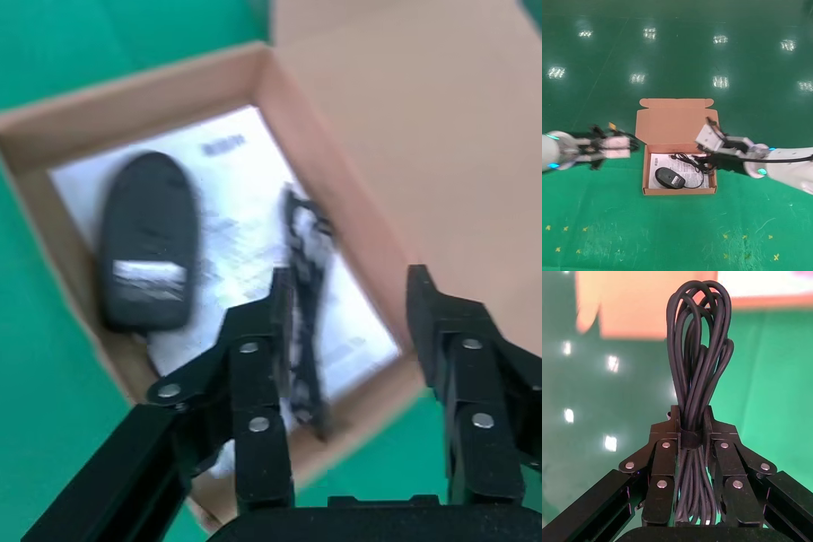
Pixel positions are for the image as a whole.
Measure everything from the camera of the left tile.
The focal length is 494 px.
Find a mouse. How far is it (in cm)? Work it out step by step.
Pixel: (147, 237)
Edge pixels: (145, 335), (152, 152)
Size in the image = sqrt((152 - 145)^2 + (335 - 152)^2) = 183 px
Actual size ≈ 11.3 cm
Distance from the camera = focal length * actual size / size in the image = 494 * 11.3 / 183 = 30.5 cm
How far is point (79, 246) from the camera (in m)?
0.301
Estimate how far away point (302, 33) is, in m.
0.352
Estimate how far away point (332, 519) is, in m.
0.073
